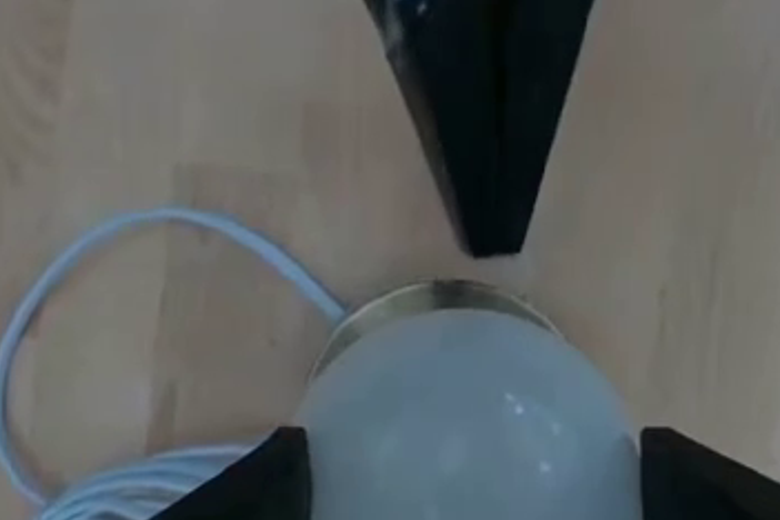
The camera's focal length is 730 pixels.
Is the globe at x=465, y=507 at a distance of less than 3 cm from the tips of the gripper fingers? yes
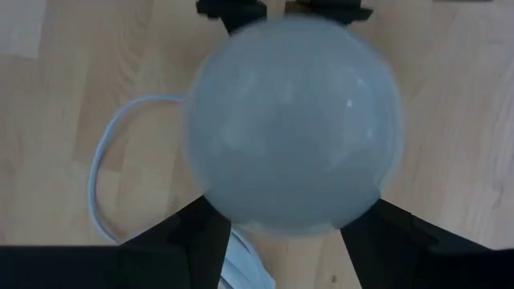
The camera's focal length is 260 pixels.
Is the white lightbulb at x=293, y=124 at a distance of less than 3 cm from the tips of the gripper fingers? no
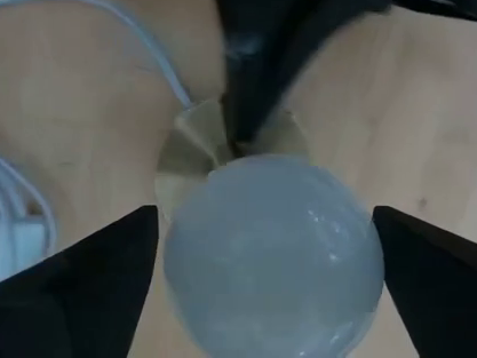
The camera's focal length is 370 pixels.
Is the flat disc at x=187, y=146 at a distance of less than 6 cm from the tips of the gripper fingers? no
